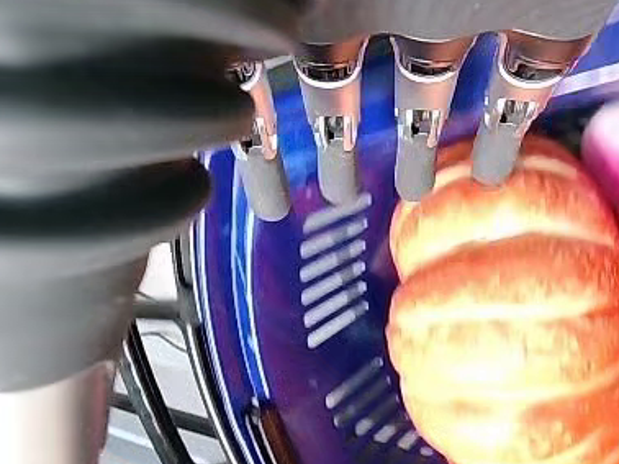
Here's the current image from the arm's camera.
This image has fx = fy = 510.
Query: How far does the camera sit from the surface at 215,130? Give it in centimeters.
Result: 6.5 cm
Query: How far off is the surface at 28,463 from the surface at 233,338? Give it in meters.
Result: 0.234 m
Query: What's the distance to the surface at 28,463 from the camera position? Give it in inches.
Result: 2.6 in
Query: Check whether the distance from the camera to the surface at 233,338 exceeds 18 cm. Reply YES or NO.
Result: YES
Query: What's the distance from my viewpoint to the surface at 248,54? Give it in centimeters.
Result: 6.5 cm
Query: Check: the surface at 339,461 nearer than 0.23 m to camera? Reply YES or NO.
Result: NO
